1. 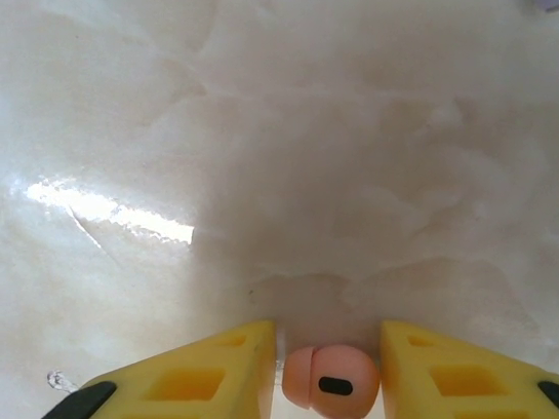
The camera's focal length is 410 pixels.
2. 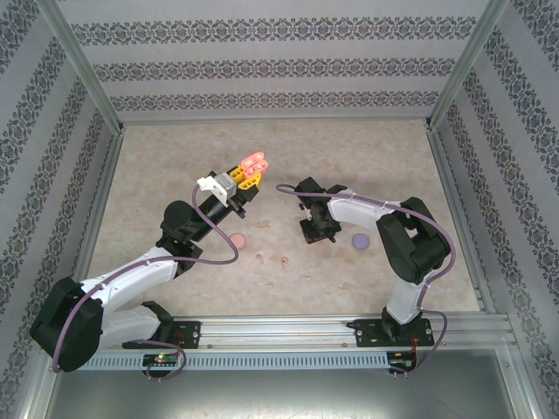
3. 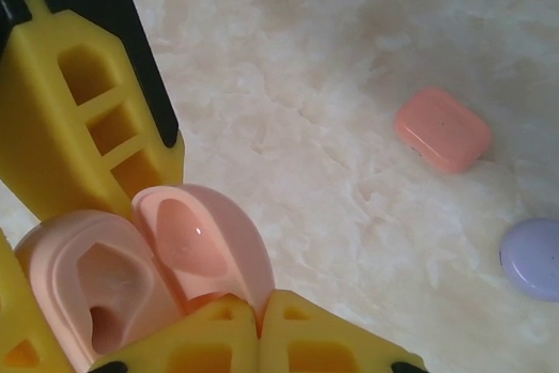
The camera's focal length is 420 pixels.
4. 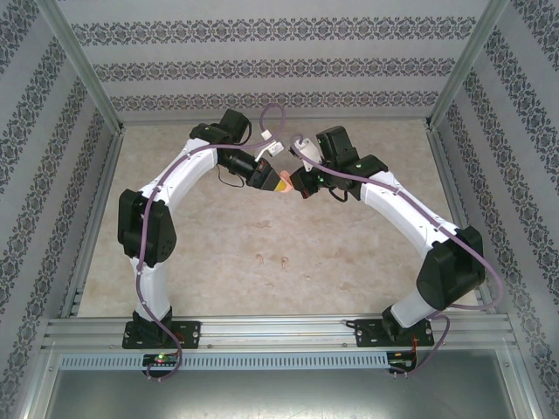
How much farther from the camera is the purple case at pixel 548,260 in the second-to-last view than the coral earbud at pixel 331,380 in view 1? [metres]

0.159

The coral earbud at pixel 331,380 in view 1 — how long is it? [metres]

0.020

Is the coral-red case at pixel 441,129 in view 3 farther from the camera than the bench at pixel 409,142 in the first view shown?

yes

